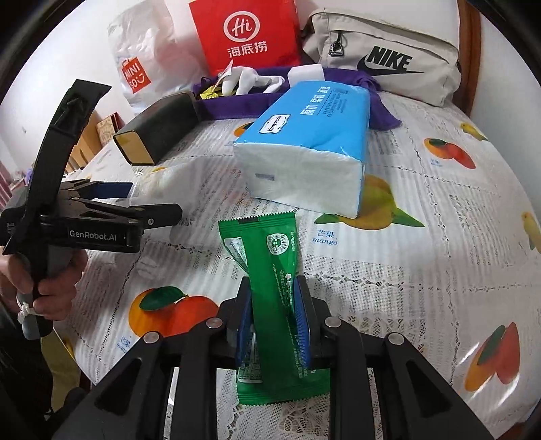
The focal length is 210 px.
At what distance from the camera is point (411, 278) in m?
0.114

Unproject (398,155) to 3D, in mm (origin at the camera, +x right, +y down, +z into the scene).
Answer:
(134, -81, 187)

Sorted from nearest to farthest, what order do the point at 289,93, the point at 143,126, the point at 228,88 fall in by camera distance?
the point at 289,93 → the point at 143,126 → the point at 228,88

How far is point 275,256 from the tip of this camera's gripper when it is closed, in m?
0.020

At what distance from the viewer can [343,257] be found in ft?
0.431

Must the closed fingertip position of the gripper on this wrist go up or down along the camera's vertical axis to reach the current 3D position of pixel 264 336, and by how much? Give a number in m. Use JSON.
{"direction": "down", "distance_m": 0.019}

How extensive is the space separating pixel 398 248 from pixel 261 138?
0.120 m

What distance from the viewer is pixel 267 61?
365 millimetres

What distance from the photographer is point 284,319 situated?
0.105m

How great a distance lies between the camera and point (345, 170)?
116 millimetres

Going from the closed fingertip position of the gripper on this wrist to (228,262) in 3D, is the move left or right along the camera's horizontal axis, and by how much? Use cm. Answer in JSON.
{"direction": "left", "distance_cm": 3.3}

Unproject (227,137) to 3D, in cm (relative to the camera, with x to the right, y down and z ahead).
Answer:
(-6.3, -12.1, 24.9)

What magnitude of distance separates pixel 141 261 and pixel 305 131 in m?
0.165

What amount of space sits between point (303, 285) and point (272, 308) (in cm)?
2.2

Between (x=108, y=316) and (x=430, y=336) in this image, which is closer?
(x=430, y=336)

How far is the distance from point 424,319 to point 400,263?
4.2 centimetres

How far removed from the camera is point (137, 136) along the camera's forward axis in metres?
0.204

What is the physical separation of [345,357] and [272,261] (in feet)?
0.267

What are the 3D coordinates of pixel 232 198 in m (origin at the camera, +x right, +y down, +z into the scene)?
(-0.038, -0.028, 0.179)

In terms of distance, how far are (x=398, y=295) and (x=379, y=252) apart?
3.3 cm

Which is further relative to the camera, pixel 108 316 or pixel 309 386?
pixel 108 316

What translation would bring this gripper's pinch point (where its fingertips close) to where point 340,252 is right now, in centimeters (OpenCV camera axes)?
(4.3, -2.2, 0.5)

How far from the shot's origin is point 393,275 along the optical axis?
0.118 metres

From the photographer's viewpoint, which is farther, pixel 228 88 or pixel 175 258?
pixel 228 88

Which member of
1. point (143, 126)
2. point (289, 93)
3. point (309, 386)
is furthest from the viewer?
point (143, 126)

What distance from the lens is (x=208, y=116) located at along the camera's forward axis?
29.2cm

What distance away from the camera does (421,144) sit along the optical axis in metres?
0.197
